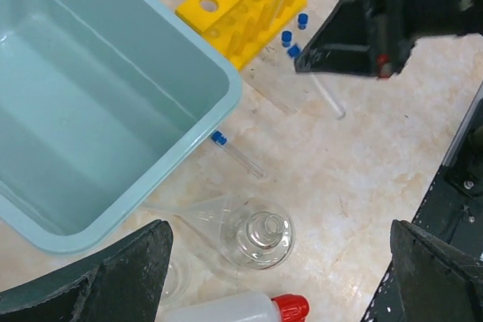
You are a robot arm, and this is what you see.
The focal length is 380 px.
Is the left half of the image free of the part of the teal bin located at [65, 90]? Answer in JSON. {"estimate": "no"}
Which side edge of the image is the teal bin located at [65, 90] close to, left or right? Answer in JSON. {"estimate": "left"}
